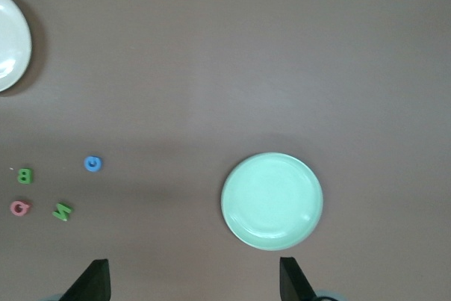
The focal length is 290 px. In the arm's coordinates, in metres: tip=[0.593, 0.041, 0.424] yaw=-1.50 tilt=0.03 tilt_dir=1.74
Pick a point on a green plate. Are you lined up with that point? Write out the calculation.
Green plate: at (272, 200)
Spot straight below the gripper: (212, 162)
Error right in the image ≈ 0.123 m
Error up in the image ≈ -0.079 m
Image right, in the arm's axes = (cos(yaw), sin(yaw)) = (cos(-1.50), sin(-1.50)) = (0.071, -0.997)
Image up, in the arm's axes = (-sin(yaw), cos(yaw)) = (0.997, 0.071)
Move = error right × image right + error up × image up = 0.123 × (0.071, -0.997) + (-0.079) × (0.997, 0.071) = (-0.070, -0.128) m
Target = tip + move = (0.593, 0.041) + (-0.070, -0.128) = (0.523, -0.087) m
Length of the move = √((-0.070)² + (-0.128)²) = 0.146 m
Lined up (within 0.02 m)? 0.146 ≥ 0.02, so no
